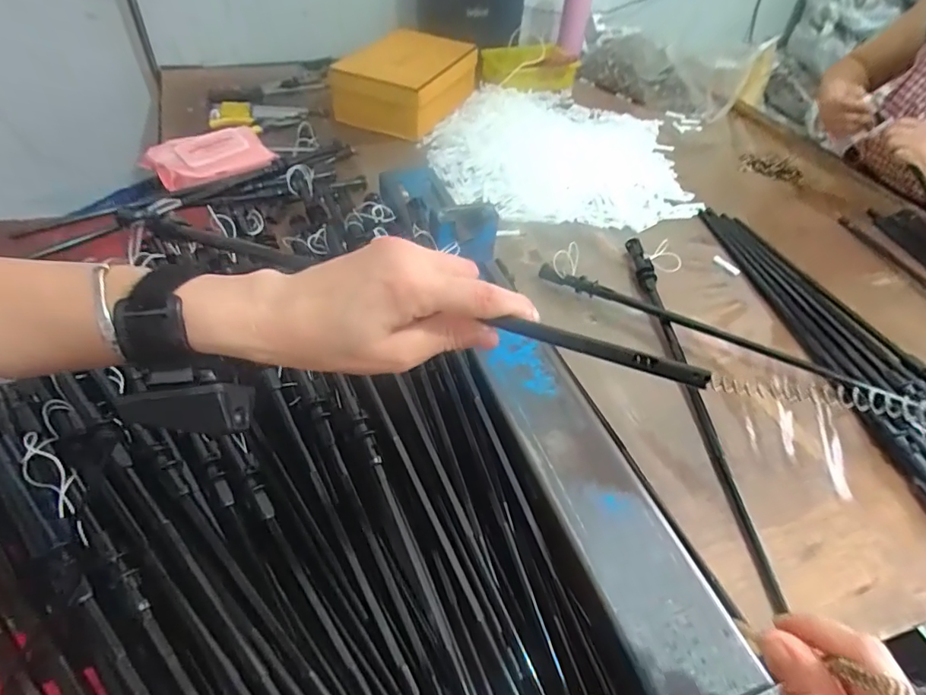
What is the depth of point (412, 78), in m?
0.975
